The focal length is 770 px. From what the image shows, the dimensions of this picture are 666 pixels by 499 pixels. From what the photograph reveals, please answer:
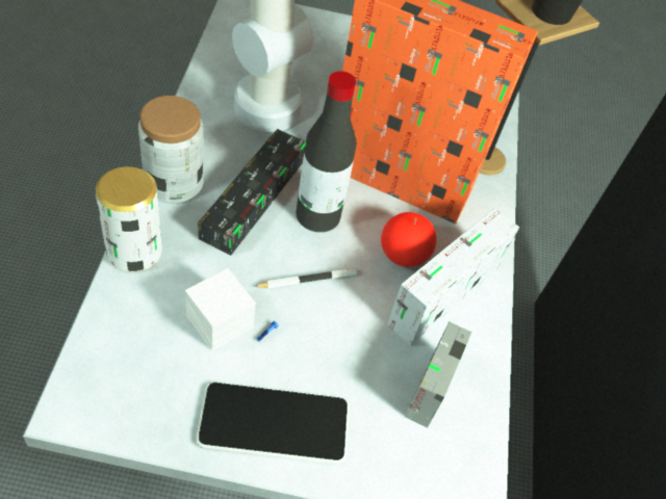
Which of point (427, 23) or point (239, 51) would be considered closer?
point (427, 23)

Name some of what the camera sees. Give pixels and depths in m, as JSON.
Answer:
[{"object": "box", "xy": [251, 192], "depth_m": 0.976}, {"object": "bottle", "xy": [328, 158], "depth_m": 0.887}, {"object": "can", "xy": [129, 218], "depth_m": 0.839}, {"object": "jar", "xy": [173, 147], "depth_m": 0.911}]

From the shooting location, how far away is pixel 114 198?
0.83 meters

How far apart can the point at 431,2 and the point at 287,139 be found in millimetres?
283

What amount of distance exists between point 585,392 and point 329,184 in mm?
731

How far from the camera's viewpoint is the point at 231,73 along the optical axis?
1.16 metres

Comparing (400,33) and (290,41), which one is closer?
(400,33)

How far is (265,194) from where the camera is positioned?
0.98 meters

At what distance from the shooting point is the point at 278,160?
1.01 meters

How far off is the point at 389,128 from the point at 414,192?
106 millimetres

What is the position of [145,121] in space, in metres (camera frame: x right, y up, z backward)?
(-0.222, 0.152, -0.906)

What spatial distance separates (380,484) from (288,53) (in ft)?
1.80

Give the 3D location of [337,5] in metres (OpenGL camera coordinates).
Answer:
(0.015, 0.775, -2.439)

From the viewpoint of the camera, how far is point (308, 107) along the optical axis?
3.724 feet

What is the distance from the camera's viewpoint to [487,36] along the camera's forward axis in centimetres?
82.6

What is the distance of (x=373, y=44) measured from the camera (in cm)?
88.3

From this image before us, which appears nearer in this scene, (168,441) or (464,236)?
(168,441)

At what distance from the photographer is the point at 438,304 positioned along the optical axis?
2.877 ft
